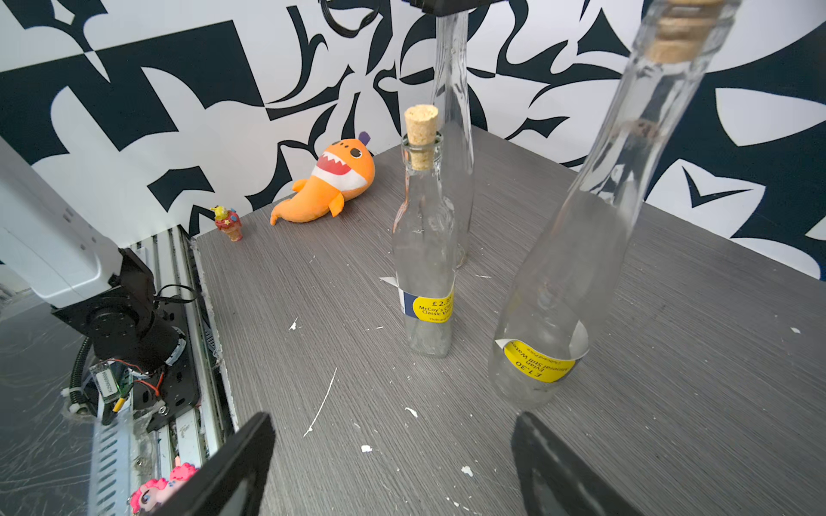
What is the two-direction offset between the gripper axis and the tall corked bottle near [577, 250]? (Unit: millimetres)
right: 108 mm and up: 14 mm
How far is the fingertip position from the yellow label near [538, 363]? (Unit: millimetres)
183 mm
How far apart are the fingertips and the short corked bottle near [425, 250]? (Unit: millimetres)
159 mm
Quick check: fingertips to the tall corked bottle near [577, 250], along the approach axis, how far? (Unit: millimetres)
99 mm
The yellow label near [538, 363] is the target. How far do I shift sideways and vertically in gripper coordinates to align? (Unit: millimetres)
right: 113 mm and down: 87 mm
